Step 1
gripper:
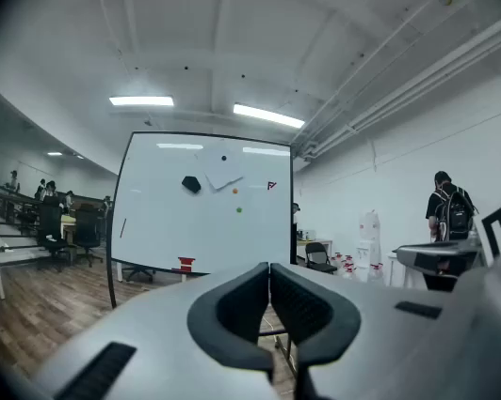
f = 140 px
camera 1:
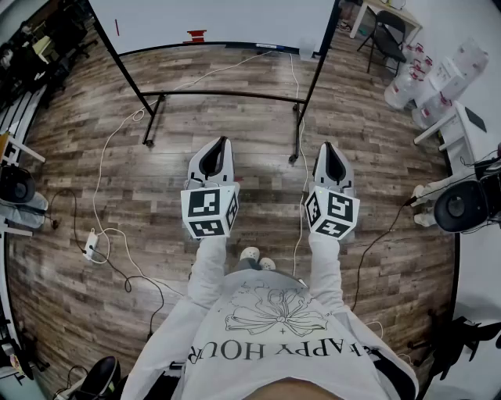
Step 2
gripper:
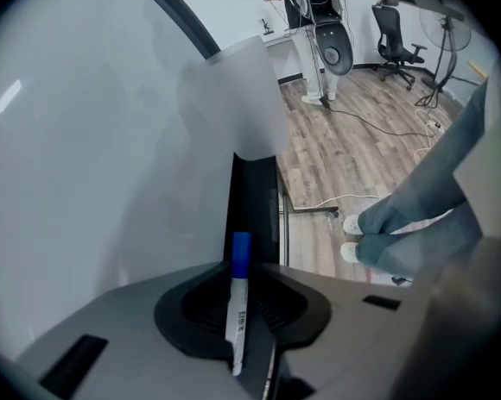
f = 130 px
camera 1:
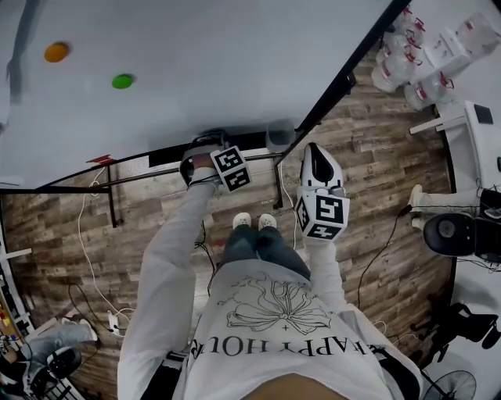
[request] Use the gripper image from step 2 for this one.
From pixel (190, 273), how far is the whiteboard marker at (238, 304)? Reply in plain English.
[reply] Straight-line distance, pixel (190, 273) to the whiteboard marker at (238, 304): 0.05 meters.
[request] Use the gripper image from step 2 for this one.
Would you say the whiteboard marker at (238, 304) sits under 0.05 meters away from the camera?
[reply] No.
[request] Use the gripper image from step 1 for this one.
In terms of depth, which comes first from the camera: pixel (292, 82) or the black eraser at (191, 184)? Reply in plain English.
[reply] Between pixel (292, 82) and the black eraser at (191, 184), the one that comes first in depth is the black eraser at (191, 184).
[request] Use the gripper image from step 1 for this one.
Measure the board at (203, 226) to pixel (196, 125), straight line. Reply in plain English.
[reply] In the real scene, the board at (203, 226) and pixel (196, 125) are separated by 3.66 meters, point to point.
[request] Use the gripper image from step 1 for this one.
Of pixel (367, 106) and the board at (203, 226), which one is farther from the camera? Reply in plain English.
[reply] Of the board at (203, 226) and pixel (367, 106), the more distant from the viewpoint is pixel (367, 106).
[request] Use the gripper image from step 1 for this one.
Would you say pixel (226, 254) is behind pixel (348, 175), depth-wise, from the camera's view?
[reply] No.
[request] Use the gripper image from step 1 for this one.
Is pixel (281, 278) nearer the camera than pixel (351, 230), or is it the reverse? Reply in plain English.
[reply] Between pixel (281, 278) and pixel (351, 230), the one closer to the camera is pixel (281, 278).
